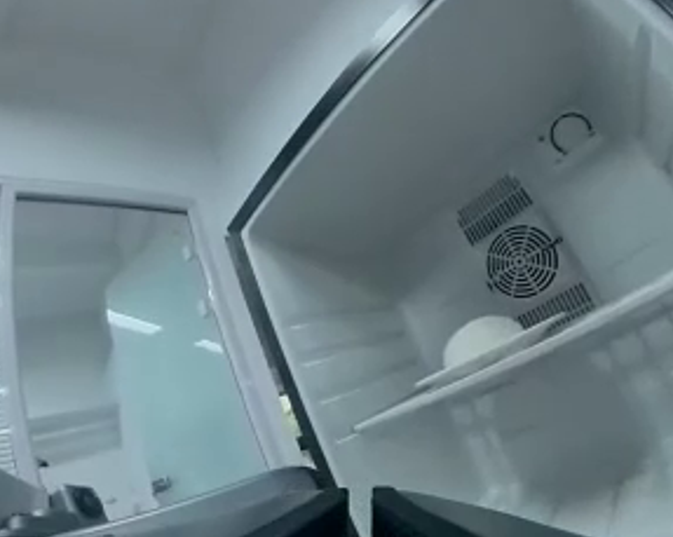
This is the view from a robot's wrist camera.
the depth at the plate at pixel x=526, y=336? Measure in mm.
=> approx. 275 mm
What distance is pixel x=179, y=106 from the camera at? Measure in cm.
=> approx. 226.4 cm
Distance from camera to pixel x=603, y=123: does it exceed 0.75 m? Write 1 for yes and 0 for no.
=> 0
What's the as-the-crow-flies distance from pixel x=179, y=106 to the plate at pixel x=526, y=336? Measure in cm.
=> approx. 260.7 cm
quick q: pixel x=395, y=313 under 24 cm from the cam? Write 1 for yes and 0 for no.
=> 0
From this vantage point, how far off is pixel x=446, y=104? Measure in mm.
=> approx. 304 mm
